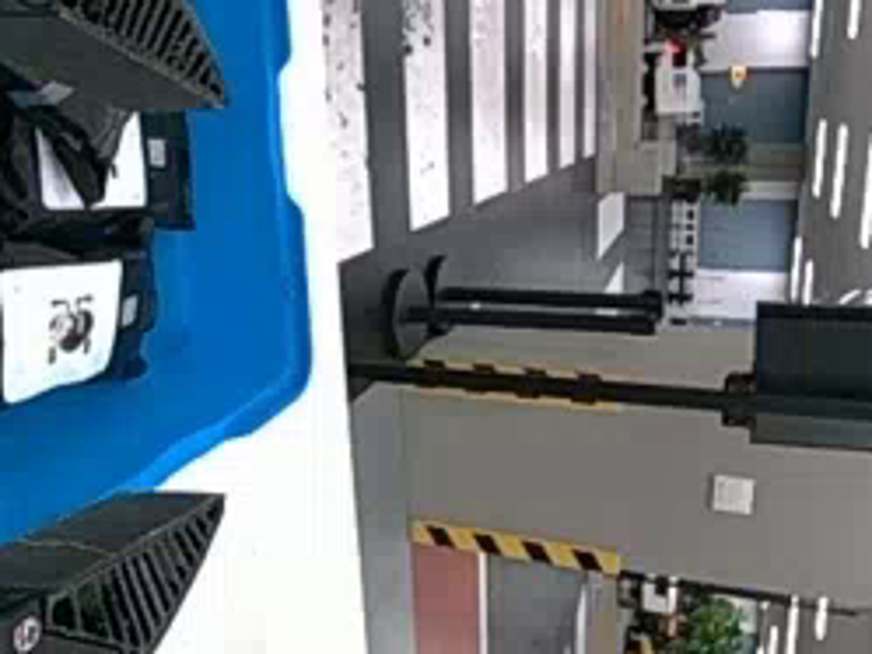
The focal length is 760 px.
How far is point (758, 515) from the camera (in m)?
2.47
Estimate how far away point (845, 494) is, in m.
2.38
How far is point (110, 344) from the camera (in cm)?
37.1
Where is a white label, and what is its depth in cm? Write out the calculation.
Location: (61, 299)
Edge pixels: (58, 266), (66, 384)
Size in the image = sqrt((66 - 58)^2 + (384 - 266)^2) = 118 px
Real size ≈ 5.5 cm
Distance = focal length * real size / size in the image = 760 * 5.5 / 118 = 35.4 cm
